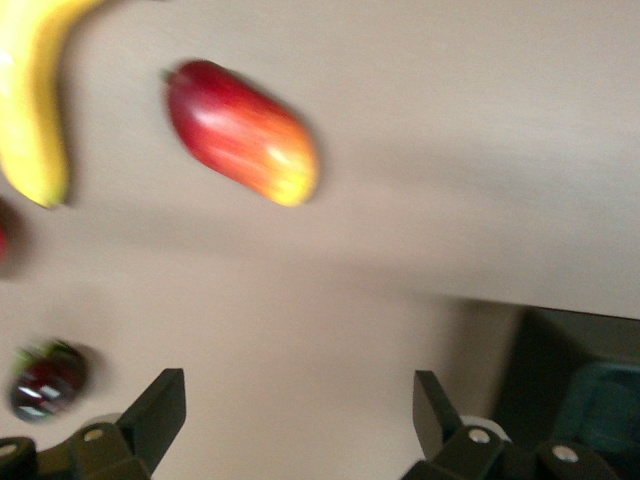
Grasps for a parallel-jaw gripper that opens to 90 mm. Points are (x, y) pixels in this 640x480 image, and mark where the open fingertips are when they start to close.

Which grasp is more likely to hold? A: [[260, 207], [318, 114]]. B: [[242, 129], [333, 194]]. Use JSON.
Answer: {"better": "A", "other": "finger_hits_object"}

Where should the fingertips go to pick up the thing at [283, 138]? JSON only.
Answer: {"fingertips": [[216, 183], [274, 81]]}

